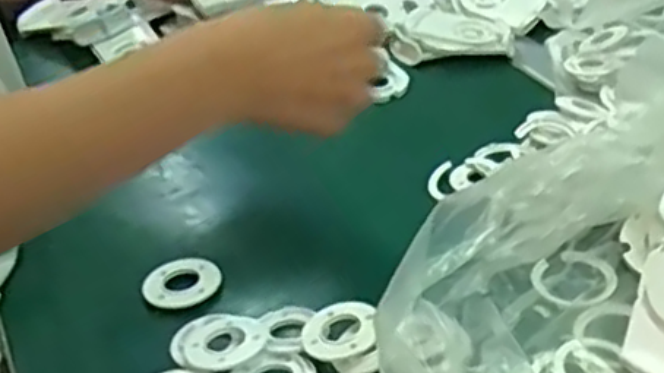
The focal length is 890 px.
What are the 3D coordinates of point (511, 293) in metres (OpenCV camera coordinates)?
(0.109, 0.065, 0.526)

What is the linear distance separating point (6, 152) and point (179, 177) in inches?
10.89

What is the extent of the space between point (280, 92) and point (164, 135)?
2.56 inches

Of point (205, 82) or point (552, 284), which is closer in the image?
point (205, 82)

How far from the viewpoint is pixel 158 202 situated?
25.89 inches

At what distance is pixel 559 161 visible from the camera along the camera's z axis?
1.680 feet

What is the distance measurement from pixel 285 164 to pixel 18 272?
0.762 ft

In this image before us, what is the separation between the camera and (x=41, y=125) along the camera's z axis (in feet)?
1.34

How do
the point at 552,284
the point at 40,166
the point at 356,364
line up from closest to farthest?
the point at 40,166 → the point at 356,364 → the point at 552,284

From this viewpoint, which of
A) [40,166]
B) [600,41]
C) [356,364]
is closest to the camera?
[40,166]

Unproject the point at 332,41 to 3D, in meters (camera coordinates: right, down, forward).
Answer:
(0.002, -0.077, 0.483)

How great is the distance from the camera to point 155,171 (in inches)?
26.25

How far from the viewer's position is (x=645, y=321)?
1.432 ft

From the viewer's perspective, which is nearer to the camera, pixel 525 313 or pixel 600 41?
pixel 525 313

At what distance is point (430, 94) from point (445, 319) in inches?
13.38

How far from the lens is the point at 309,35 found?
47.3 cm

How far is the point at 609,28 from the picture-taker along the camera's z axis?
74.5 centimetres

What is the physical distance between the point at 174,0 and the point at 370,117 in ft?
0.61

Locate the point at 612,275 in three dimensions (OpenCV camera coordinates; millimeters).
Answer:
(171, 54, 521)

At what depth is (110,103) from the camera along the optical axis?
425mm

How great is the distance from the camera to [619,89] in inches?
25.57

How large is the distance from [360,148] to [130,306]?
27.5cm
